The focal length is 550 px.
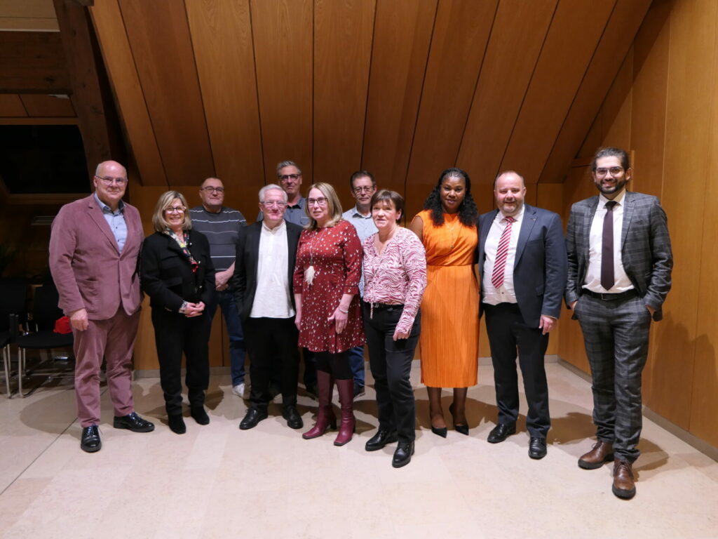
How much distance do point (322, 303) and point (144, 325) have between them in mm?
2155

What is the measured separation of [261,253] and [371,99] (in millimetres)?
1458

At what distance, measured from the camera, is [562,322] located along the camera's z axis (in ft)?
15.4

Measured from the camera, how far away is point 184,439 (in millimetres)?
3189

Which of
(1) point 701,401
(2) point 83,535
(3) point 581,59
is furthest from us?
(3) point 581,59

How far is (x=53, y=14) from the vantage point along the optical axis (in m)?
3.99

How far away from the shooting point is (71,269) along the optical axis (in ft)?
9.79

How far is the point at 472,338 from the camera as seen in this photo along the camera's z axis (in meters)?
3.16

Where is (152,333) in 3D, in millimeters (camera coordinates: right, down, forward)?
(-1680, 516, 4449)

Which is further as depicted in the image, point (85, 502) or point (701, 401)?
point (701, 401)

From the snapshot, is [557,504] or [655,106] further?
[655,106]

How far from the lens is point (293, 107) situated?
3.88 metres

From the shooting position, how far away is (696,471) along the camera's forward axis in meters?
2.74

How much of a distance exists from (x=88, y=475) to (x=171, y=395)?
64 centimetres

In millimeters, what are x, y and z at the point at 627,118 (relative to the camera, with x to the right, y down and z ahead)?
(1809, -1012, 3678)

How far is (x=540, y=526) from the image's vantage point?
89.4 inches

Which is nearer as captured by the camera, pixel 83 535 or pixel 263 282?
pixel 83 535

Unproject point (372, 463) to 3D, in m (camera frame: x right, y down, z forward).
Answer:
(0.07, 1.01, 2.85)

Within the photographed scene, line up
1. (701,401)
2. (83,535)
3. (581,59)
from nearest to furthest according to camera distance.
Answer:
(83,535), (701,401), (581,59)

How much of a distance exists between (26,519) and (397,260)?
2.02 meters

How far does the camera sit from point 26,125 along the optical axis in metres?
5.12

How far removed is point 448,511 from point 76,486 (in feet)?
5.86

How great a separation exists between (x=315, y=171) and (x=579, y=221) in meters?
2.23
